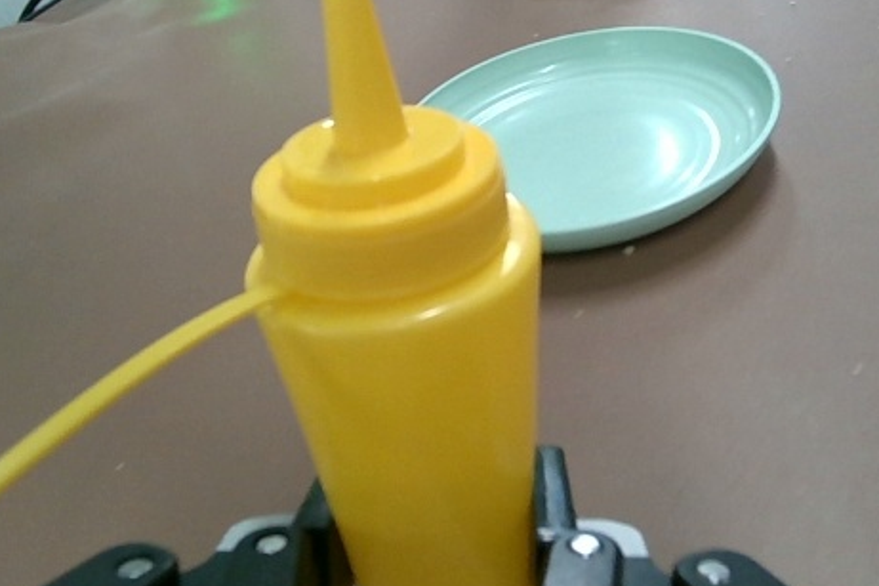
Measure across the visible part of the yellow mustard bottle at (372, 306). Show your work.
True size ≈ 3.6 cm
Opposite edges: (274, 304), (535, 310)
Size in the image = √((535 − 274)² + (310 − 304)²) = 261 px
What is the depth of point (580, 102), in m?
0.424
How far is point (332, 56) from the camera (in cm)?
9.2
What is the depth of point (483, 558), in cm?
12.5
